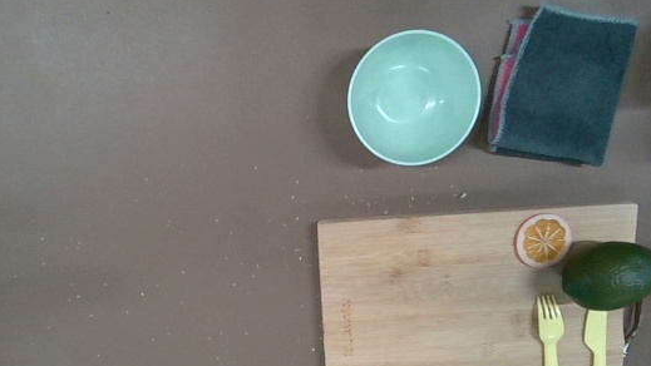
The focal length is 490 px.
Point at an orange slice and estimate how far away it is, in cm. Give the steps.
Pixel: (545, 233)
Edge pixels: (514, 240), (571, 240)
Span in the image = 571 - 514 = 57 px
Actual span ≈ 5.9 cm
Depth = focal length · actual span / span in the image = 490 · 5.9 / 57 = 50.7 cm
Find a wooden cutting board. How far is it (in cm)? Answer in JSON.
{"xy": [427, 296], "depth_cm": 51.8}
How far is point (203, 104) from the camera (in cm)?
49.6
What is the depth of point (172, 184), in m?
0.516
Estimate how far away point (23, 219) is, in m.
0.532
